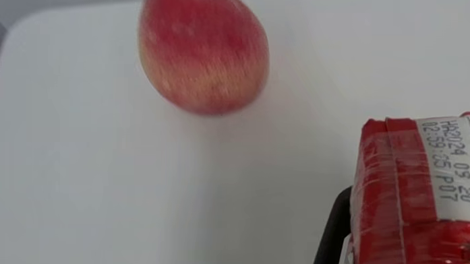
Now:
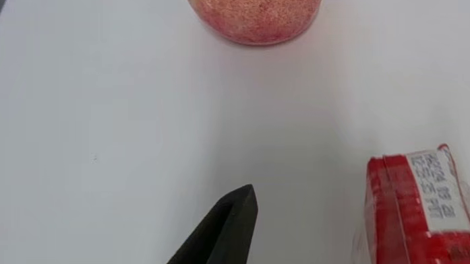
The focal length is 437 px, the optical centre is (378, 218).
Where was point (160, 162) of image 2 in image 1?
[135, 226]
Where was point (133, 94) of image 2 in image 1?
[108, 166]
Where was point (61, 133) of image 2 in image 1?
[45, 206]
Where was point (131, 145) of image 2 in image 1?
[108, 212]
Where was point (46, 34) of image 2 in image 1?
[27, 115]
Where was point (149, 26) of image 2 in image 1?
[118, 102]
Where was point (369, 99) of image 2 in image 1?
[314, 154]
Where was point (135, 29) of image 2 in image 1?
[106, 106]
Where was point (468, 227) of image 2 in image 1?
moved
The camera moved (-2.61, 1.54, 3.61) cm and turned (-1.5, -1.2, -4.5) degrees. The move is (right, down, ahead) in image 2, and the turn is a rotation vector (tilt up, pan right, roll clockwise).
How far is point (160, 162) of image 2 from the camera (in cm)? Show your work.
Match in image 1: (135, 226)
Lens distortion: small
Corrected for the turn = (135, 226) rotated by (1.5, 1.2, 4.5) degrees = (147, 196)
Disparity in y = 196 - 162 = 34 px
Pixels from centre = 196 - 218 = -22 px
Depth = (focal length × move down - pixels from centre × move ahead) / disparity = (437 × 1.54 - (-22) × 3.61) / 34 = (672.98 - (-79.42)) / 34 = 752.4 / 34 = 22.1 cm
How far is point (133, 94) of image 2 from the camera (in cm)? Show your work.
Match in image 1: (108, 166)
Lens distortion: small
Corrected for the turn = (108, 166) rotated by (1.5, 1.2, 4.5) degrees = (125, 135)
Disparity in y = 135 - 94 = 41 px
Pixels from centre = 135 - 218 = -83 px
Depth = (focal length × move down - pixels from centre × move ahead) / disparity = (437 × 1.54 - (-83) × 3.61) / 41 = (672.98 - (-299.63)) / 41 = 972.61 / 41 = 23.7 cm
